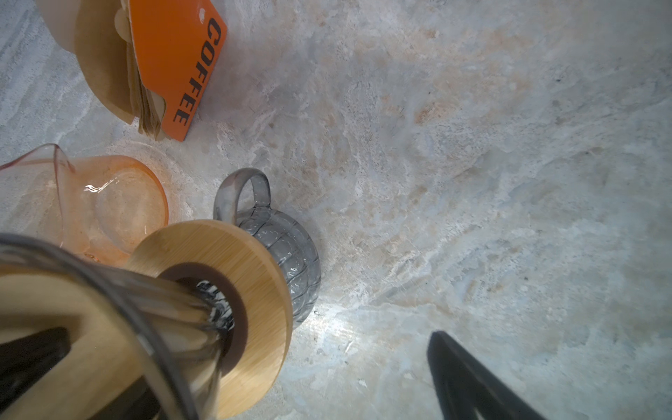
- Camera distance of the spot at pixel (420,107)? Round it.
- roughly 0.20 meters
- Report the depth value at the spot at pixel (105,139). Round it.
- roughly 0.25 meters
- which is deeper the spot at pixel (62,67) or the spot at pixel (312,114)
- the spot at pixel (62,67)
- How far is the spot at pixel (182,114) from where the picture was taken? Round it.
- roughly 0.22 meters
